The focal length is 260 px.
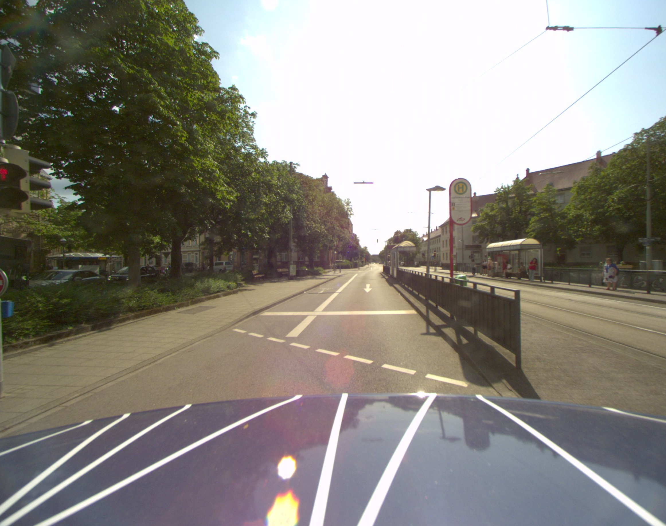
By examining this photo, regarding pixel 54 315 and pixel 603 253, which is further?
pixel 603 253

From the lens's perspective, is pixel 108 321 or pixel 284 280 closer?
pixel 108 321

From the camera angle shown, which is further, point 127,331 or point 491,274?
point 491,274

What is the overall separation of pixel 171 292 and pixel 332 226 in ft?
75.4

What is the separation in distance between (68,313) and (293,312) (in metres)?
5.39

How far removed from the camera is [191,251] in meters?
57.3

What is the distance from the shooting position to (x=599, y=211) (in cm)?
2421

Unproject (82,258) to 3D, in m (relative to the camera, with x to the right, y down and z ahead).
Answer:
(-32.60, -0.60, 35.81)

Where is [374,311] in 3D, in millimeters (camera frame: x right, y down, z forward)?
(1425, 1616, 8640)

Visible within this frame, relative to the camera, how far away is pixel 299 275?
27184mm

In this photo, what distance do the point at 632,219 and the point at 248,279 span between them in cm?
3198

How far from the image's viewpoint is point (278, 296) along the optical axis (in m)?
12.8

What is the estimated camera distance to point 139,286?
1048 cm

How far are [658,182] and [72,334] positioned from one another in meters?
33.4

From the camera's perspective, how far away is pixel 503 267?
2106cm

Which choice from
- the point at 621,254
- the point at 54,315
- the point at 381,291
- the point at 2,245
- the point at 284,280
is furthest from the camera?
the point at 621,254

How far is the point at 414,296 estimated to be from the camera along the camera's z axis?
1095cm

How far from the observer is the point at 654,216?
60.8 ft

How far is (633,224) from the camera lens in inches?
822

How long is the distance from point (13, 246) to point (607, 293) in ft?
77.1

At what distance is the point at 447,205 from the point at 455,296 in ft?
7.84

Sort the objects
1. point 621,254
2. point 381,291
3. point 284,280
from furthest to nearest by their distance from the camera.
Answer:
point 621,254
point 284,280
point 381,291

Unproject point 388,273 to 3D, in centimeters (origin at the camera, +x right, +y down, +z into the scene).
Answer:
(574, 103, 2621)
